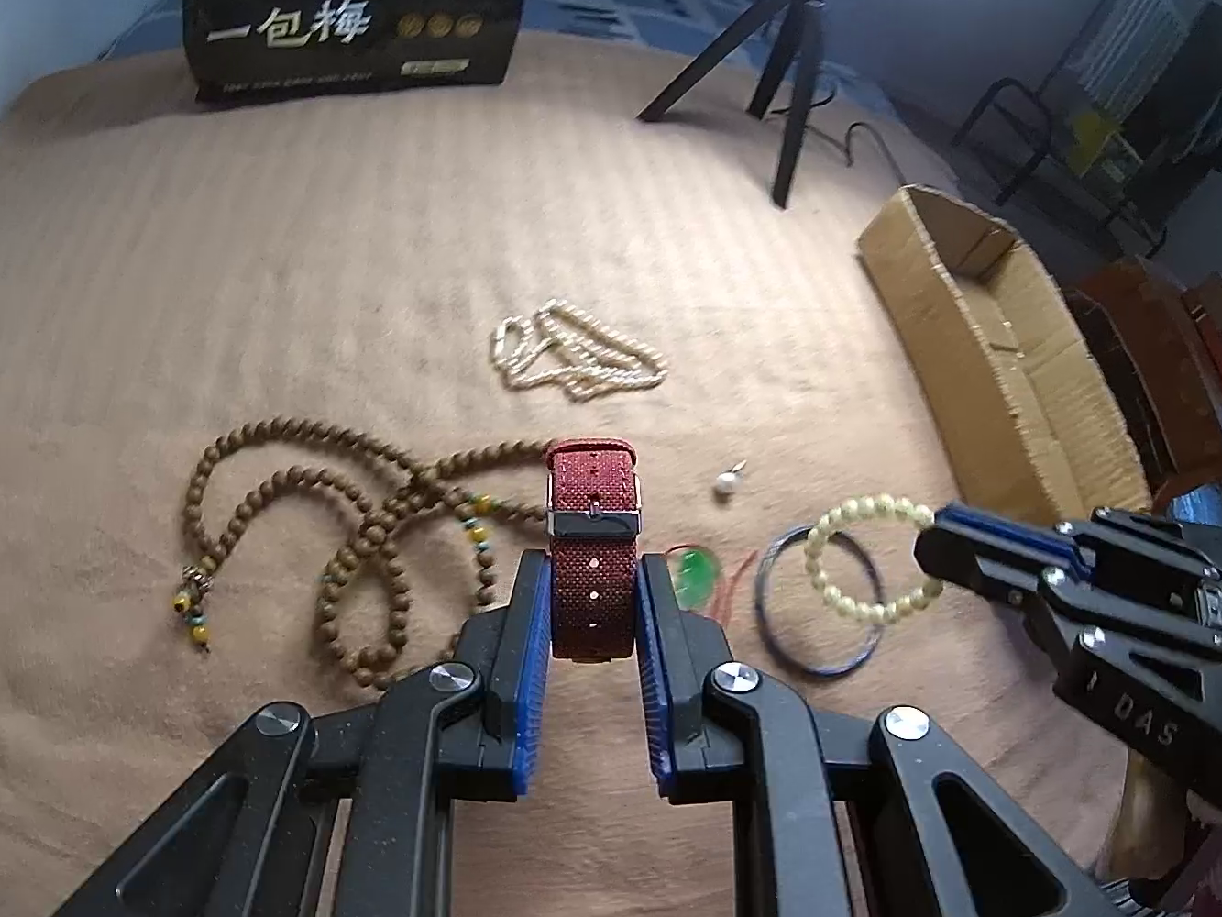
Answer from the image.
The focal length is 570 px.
depth order the cardboard box located at (1027, 353) vs the red-strap watch located at (594, 498) - farther:
the cardboard box
the red-strap watch located at (594, 498) - width:
1.8 cm
real length of the red-strap watch located at (594, 498):
4.8 cm
